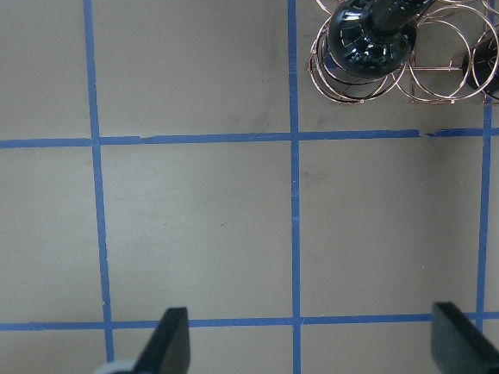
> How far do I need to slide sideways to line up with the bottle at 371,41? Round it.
6 centimetres right.
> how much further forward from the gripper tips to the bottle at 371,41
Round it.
The bottle at 371,41 is 15 centimetres ahead.
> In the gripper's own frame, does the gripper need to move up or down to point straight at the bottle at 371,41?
Shift up.
